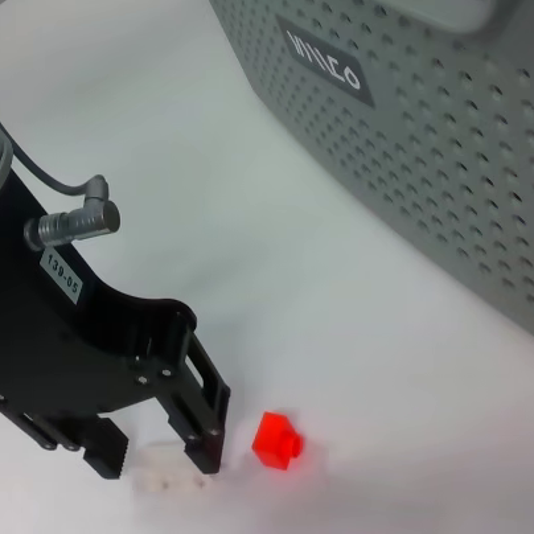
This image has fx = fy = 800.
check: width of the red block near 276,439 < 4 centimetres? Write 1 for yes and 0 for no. 1
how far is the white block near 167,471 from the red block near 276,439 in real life 5.2 centimetres.
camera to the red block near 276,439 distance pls 29.8 centimetres.
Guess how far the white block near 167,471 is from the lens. 32.3 centimetres.
